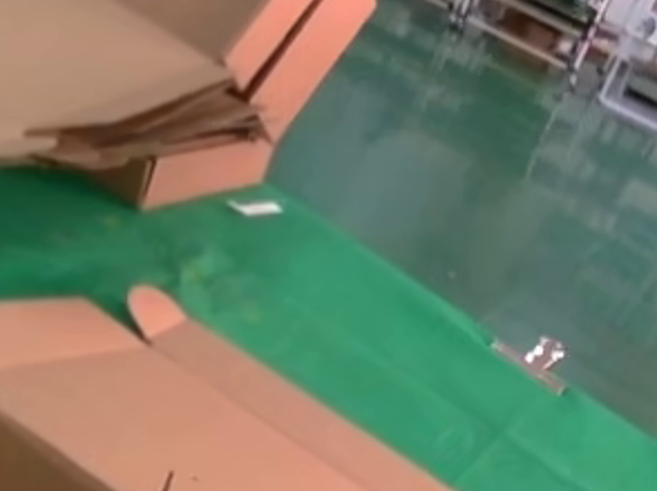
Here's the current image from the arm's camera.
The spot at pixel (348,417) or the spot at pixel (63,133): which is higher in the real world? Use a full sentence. The one that's higher is the spot at pixel (63,133).
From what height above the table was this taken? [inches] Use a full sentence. The lens's height over the table is 13.9in.
